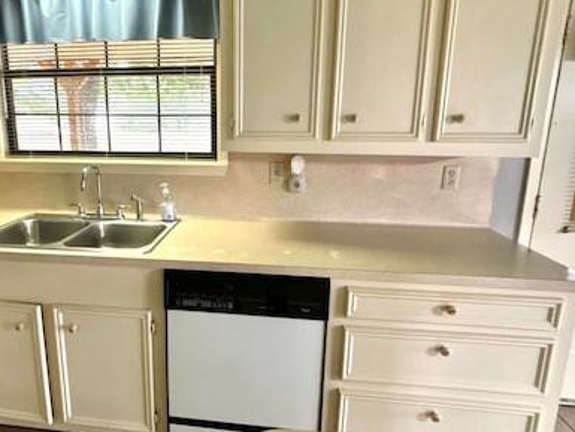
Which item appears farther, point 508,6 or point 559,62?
point 559,62

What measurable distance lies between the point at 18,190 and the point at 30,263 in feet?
2.60

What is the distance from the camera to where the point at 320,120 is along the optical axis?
179 centimetres

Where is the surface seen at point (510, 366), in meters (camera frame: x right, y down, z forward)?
(0.80, 0.55, 1.72)

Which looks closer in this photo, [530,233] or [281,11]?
[281,11]

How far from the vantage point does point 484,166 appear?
2.15 meters

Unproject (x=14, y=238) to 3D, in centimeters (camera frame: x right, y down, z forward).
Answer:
(-141, 12, 197)

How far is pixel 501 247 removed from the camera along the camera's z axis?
6.38 feet

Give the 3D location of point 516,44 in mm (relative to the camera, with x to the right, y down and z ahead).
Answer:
(840, -653, 1710)

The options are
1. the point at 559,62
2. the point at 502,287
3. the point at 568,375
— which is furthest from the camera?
the point at 568,375

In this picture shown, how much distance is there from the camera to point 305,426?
5.86ft

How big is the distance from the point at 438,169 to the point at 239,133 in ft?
3.28

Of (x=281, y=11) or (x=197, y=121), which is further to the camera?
(x=197, y=121)

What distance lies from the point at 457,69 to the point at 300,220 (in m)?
0.96

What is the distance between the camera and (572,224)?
2263 millimetres

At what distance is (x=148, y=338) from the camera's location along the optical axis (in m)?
1.69

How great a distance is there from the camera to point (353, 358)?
1709 mm

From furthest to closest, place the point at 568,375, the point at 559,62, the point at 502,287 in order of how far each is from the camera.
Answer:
1. the point at 568,375
2. the point at 559,62
3. the point at 502,287

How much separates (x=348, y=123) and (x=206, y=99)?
0.76 m

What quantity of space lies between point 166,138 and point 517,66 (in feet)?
5.17

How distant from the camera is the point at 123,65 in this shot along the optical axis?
2047 millimetres

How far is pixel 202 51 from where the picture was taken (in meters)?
2.02

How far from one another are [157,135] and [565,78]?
195cm
